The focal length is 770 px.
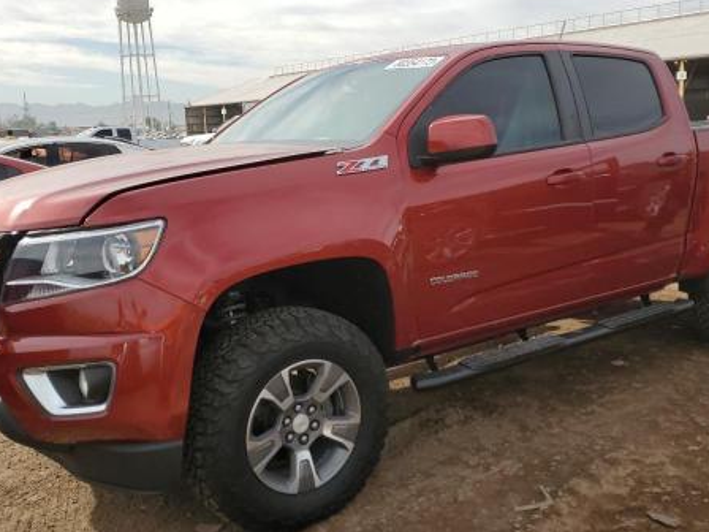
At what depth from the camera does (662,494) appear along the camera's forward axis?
304 cm

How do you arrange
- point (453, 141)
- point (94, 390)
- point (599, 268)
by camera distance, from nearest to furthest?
1. point (94, 390)
2. point (453, 141)
3. point (599, 268)

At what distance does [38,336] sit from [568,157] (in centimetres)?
249

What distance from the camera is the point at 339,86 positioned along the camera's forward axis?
3920 millimetres

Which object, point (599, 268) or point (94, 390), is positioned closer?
point (94, 390)

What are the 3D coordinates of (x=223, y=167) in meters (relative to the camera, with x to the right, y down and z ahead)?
(-0.47, -0.36, 2.81)

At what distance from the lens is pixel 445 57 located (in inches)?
139

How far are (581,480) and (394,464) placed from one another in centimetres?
82

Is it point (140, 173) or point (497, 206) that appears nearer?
point (140, 173)

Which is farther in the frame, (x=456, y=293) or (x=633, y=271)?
(x=633, y=271)

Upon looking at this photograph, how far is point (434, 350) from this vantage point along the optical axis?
3.37 metres

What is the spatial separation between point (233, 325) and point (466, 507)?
118 centimetres

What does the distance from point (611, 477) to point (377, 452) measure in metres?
1.02

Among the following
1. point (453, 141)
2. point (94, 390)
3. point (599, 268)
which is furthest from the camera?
point (599, 268)

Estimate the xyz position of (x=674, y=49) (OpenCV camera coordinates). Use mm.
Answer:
(13962, -9416, 32924)

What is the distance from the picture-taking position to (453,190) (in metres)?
3.23

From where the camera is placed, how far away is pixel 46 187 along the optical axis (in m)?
2.83

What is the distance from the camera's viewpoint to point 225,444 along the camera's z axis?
264cm

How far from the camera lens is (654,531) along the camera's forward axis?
9.15 ft

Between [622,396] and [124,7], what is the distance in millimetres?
77849

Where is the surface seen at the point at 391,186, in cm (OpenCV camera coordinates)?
(15, -32, 308)

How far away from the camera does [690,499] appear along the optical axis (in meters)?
2.99

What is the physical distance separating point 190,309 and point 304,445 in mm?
726
